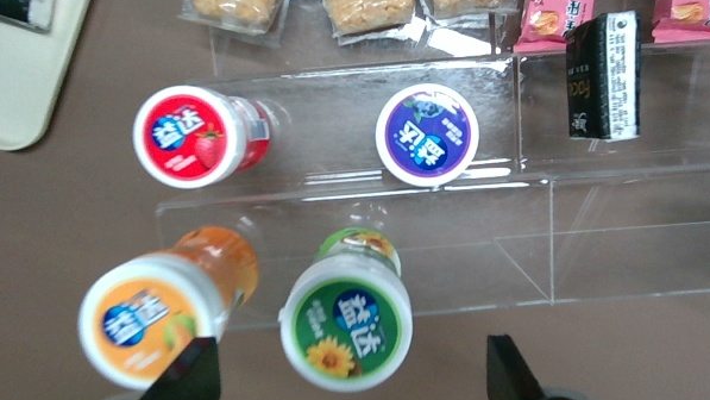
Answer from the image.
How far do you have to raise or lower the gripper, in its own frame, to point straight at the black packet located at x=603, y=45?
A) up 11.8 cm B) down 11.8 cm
A) up 11.8 cm
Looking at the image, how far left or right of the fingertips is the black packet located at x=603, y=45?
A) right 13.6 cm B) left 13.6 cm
A) right 13.6 cm
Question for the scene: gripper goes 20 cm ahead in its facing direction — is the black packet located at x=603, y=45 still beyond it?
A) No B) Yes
A) No
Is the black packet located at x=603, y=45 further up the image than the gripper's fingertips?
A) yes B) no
A) yes
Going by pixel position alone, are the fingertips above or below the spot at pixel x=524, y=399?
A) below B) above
B) above
